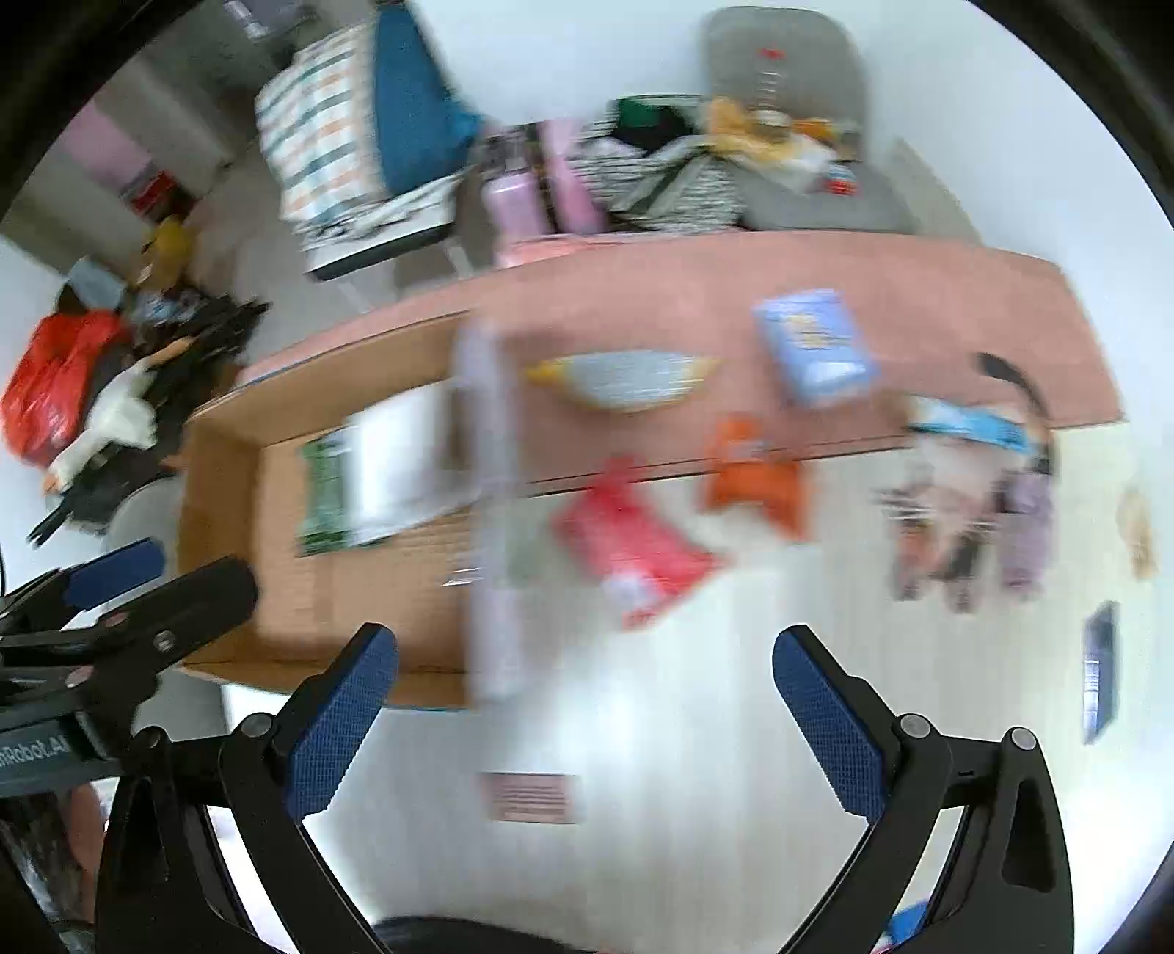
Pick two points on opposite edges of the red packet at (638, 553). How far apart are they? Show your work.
Real span ≈ 11.0 cm
Endpoints: (582, 491), (680, 600)
Span in the image = √((680 − 582)² + (600 − 491)²) = 147 px
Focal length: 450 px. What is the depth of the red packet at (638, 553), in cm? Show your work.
Depth = focal length × real span / span in the image = 450 × 11.0 / 147 = 33.7 cm
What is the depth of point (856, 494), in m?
0.320
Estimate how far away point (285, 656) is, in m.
0.365
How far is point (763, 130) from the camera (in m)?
0.656
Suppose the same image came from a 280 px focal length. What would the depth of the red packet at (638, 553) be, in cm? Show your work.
Depth = focal length × real span / span in the image = 280 × 11.0 / 147 = 21.0 cm
